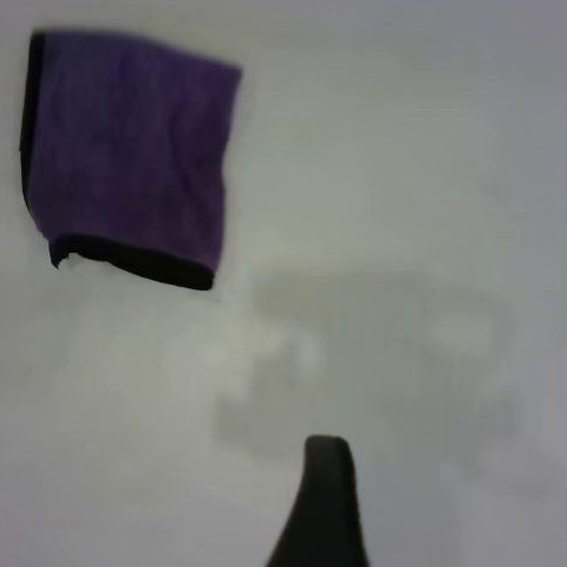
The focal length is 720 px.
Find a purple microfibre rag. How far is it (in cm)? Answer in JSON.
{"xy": [126, 129], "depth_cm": 39.2}
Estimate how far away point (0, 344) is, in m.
0.383
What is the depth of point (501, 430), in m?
0.386
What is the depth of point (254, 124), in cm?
40.0
